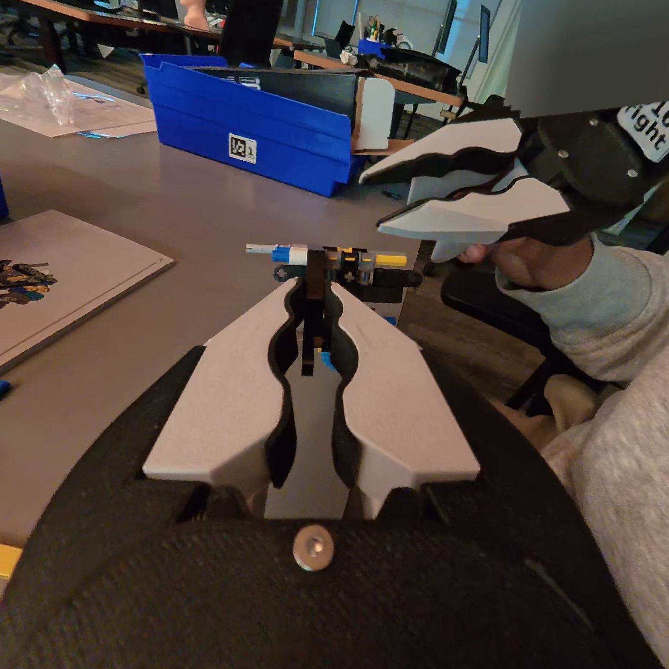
> Say how far pixel (97, 459) is from the open white instruction booklet at pixel (43, 280).
approximately 23.0 centimetres
> what's the real distance the blue plastic bin at pixel (256, 125) to the half-built lego assembly at pixel (335, 263)
approximately 36.1 centimetres
> What's the camera's distance to the half-built lego assembly at pixel (335, 263)?
approximately 15.9 centimetres
> Let me know the depth of the grey table at pixel (176, 196).
approximately 36.3 centimetres
> Where along the depth axis is the open white instruction booklet at pixel (43, 280), counting from the camera?
approximately 22.5 centimetres
> I'd like the distance from the camera to the blue plastic bin at pixel (256, 125).
approximately 41.6 centimetres
